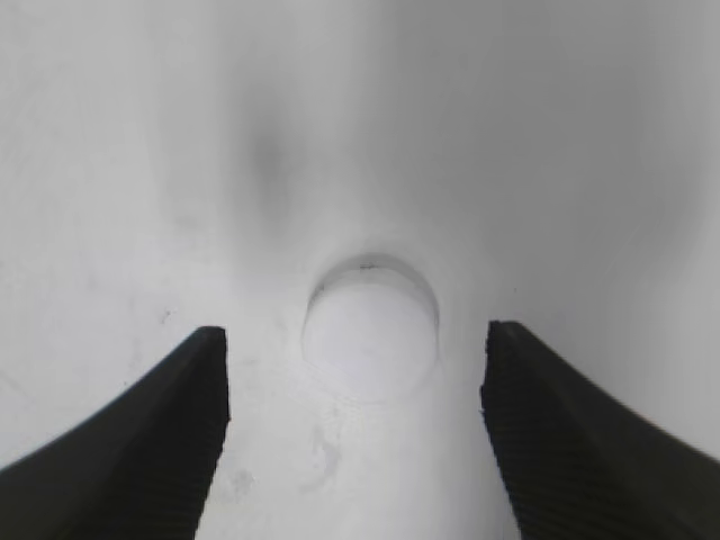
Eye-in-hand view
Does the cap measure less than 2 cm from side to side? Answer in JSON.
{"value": false}
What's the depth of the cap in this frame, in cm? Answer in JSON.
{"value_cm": 15.6}
